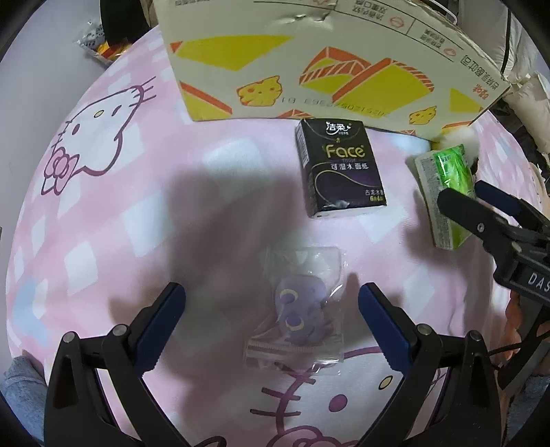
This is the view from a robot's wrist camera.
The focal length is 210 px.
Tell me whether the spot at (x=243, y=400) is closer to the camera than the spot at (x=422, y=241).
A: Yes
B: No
A

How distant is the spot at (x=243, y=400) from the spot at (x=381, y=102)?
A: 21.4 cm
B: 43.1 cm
A

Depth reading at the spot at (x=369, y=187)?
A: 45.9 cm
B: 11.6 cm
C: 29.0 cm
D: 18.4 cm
B

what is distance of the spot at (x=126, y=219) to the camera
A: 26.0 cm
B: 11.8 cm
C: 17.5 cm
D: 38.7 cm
B

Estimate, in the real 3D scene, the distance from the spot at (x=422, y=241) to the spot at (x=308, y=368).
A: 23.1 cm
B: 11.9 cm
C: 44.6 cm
B

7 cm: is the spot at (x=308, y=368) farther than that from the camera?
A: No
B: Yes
B

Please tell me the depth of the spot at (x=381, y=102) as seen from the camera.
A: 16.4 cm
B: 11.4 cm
B

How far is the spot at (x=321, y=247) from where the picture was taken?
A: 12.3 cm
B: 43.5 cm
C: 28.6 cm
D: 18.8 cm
A

